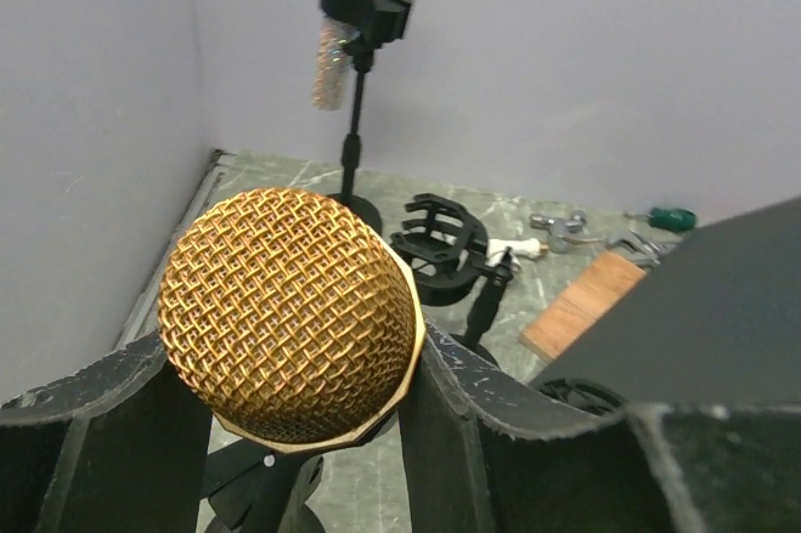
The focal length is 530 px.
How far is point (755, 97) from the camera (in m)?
0.648
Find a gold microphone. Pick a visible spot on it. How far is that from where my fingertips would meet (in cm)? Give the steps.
Where the fingertips would meet: pixel (311, 306), depth ≈ 14.9 cm
Gold microphone: pixel (293, 319), depth ≈ 9.2 cm
Forward = object depth - fingertip depth = 9.2 - 14.9 = -5.7 cm
Right of the fingertips ≈ -0.1 cm
Down from the fingertips ≈ -0.4 cm
Distance = sqrt(forward^2 + right^2 + down^2) = sqrt((-5.7)^2 + (-0.1)^2 + (-0.4)^2) = 5.7 cm
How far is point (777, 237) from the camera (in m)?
0.545
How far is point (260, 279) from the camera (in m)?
0.093
